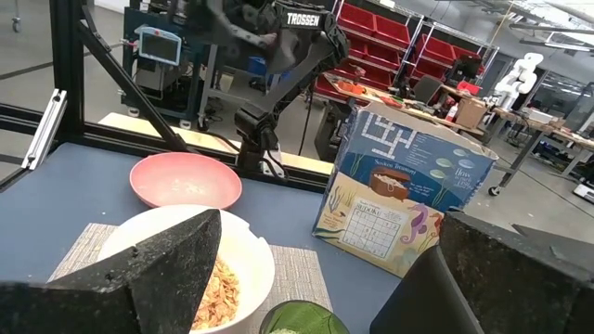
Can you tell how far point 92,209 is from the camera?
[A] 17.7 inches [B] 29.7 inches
A

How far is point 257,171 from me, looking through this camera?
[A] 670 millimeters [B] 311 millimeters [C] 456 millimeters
A

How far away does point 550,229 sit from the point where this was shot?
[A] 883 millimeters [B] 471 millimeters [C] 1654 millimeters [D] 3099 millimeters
D

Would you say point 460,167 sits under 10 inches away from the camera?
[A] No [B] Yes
A

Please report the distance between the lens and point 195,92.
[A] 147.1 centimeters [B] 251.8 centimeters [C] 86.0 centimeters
B

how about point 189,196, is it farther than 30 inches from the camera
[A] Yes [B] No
B

